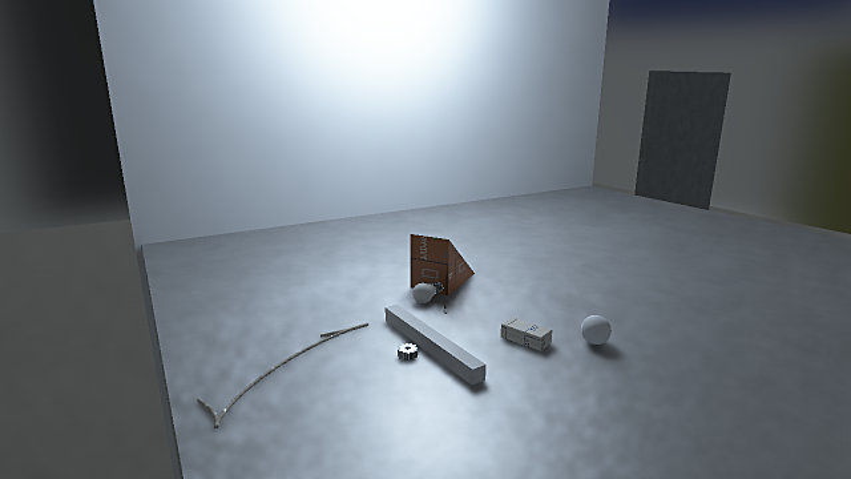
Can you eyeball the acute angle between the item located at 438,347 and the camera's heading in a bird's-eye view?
~33 deg.
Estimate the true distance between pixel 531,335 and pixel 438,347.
~4.5 inches.
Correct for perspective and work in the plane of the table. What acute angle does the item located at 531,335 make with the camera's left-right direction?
~41 deg.
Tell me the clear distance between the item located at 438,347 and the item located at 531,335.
~3.1 inches.
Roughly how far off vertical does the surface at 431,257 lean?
~0 deg.
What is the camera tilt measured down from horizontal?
~17 deg.
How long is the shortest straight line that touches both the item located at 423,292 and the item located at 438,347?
~1.8 inches.
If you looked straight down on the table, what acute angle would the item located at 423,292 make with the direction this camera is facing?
~44 deg.
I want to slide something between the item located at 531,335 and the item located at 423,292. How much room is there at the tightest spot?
~5.1 inches.
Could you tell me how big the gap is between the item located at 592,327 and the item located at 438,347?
~5.8 inches.
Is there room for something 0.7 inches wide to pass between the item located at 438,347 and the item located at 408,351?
No.
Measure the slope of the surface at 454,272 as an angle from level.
~90 deg.
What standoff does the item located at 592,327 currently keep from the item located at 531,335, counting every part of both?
~1.4 inches.
